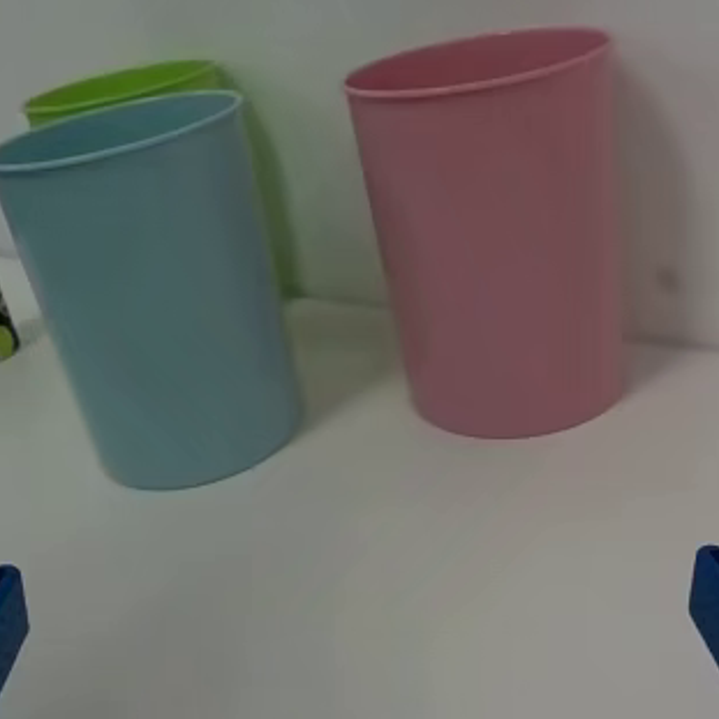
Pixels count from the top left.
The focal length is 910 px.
- How is the blue cup positioned relative to the camera? Give its x, y, z in m, where the axes are x right, y down, z forward.
= (-0.113, -0.037, 0.506)
